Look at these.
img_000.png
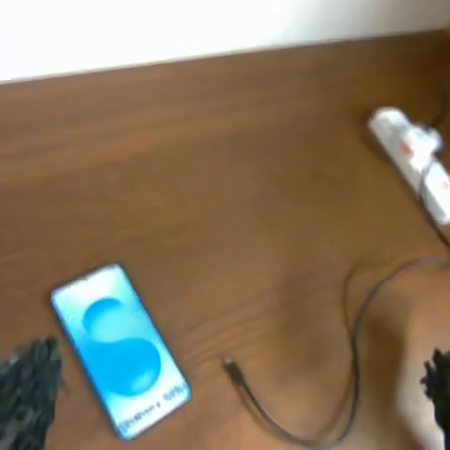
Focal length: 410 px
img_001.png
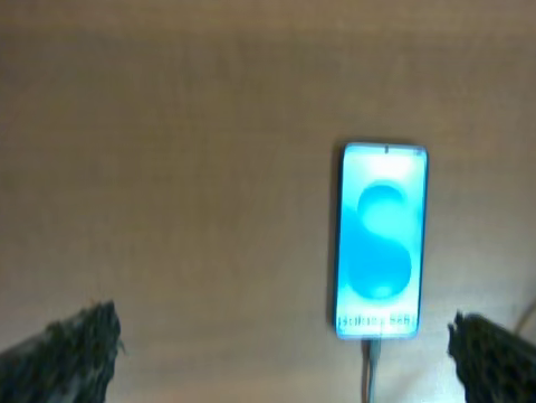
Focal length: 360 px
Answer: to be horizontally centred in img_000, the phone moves right.
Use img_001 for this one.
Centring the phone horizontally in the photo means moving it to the left.
